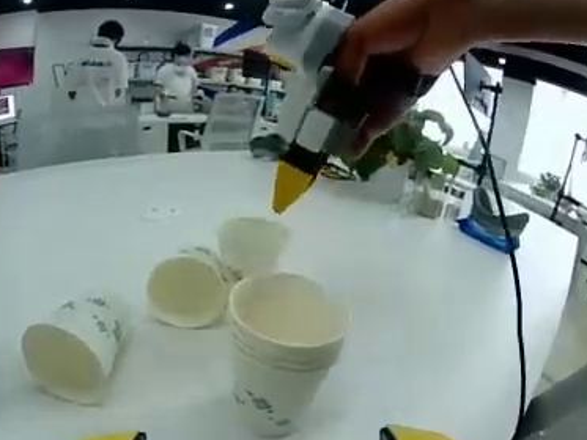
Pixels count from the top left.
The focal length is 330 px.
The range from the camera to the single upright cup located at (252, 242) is 0.310 m.
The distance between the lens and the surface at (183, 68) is 3.396 m.
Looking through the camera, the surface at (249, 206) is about 0.662 m away.
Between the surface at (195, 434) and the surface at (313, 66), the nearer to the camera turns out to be the surface at (195, 434).
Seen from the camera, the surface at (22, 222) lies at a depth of 0.461 m.
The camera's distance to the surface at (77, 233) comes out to 0.450 m.
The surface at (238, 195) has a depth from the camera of 0.721 m.
